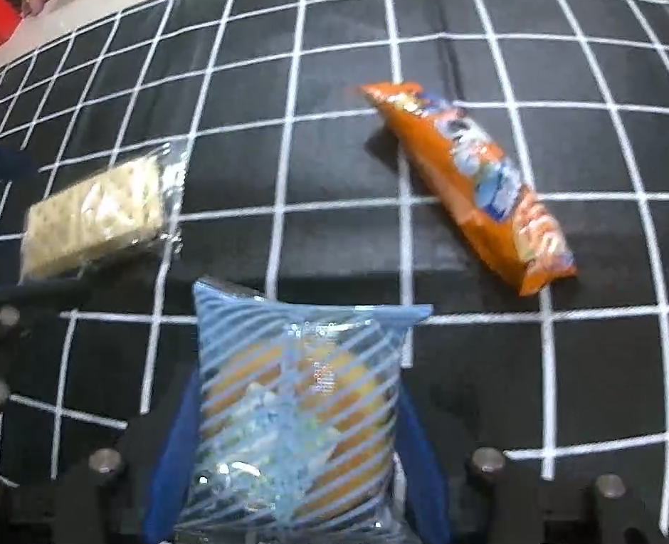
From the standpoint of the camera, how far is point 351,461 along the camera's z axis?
3.81 inches

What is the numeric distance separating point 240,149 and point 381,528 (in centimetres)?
17.5

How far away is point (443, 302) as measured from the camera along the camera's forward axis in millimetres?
159

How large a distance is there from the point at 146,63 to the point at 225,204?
142 mm

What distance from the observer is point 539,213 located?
15.5 centimetres

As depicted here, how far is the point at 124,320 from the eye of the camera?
0.186 metres

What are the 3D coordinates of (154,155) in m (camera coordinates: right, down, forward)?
(-0.096, -0.063, 0.216)

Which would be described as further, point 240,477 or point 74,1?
point 74,1

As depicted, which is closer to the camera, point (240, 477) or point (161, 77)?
point (240, 477)

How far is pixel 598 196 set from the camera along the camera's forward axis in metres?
0.159

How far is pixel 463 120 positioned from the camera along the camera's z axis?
169 mm

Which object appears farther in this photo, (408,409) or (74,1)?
(74,1)

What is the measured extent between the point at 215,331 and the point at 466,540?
3.32 inches

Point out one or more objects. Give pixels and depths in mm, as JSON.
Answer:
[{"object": "orange snack bag", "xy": [472, 186], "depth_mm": 159}, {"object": "blue-striped pastry bag", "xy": [294, 414], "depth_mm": 102}]

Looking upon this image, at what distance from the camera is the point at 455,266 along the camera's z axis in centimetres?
16.3

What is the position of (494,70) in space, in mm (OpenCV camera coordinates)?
(81, -98, 189)

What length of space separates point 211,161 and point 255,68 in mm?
64

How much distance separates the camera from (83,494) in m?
0.060
